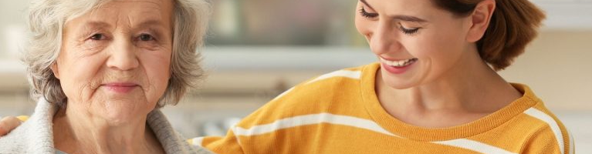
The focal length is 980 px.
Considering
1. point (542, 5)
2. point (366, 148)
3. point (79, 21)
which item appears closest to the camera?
point (79, 21)

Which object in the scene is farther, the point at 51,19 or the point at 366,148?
the point at 366,148

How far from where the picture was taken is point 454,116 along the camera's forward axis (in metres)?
1.62

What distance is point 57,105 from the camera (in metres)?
1.44

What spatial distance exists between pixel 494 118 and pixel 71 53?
674mm

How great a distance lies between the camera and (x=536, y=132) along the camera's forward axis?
152cm

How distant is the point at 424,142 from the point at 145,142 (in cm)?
45

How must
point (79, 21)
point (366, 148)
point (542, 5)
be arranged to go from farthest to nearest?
point (542, 5)
point (366, 148)
point (79, 21)

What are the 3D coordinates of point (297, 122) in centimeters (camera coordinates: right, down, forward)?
(0, 8, 169)

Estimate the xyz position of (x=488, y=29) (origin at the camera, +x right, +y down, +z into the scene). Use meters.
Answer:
(0.32, -0.08, 1.63)

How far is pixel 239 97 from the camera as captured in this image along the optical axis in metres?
3.17

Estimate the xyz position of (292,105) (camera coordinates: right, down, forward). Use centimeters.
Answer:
(-1, 5, 170)

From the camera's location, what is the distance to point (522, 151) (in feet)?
4.99

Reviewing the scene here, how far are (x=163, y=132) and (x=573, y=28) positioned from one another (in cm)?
155

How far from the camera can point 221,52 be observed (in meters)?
2.94

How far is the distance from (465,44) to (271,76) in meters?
1.59

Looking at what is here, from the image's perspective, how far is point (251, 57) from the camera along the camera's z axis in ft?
9.72

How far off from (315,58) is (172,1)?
156cm

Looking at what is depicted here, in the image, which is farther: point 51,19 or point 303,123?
point 303,123

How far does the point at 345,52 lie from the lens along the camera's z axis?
296cm

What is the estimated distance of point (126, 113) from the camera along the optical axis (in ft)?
4.46

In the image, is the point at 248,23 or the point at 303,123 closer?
the point at 303,123

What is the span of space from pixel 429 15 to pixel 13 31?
6.05ft
